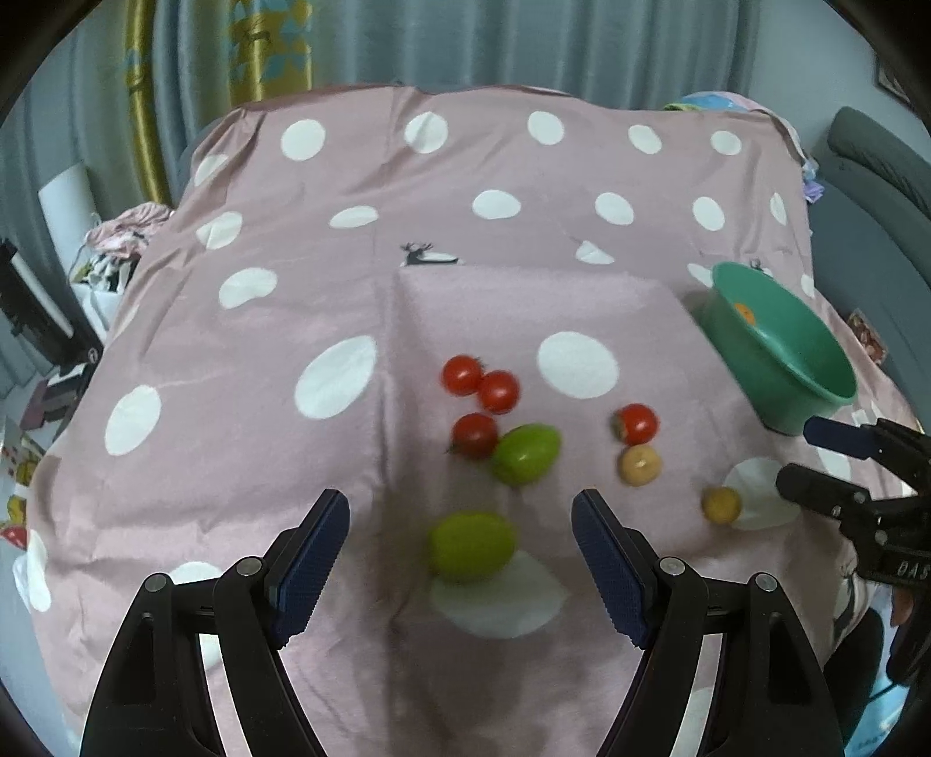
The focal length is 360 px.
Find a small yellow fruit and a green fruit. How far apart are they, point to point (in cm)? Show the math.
Small yellow fruit: at (722, 505), depth: about 18.0 cm
Green fruit: at (525, 456), depth: about 19.2 cm
Difference across the image: about 13.9 cm
Depth difference = 19.2 - 18.0 = 1.2 cm
Straight-line distance = sqrt(difference across the image^2 + depth difference^2) = sqrt(13.9^2 + 1.2^2) = 14.0 cm
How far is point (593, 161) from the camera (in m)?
0.476
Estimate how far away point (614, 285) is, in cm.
31.8
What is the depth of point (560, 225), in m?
0.444
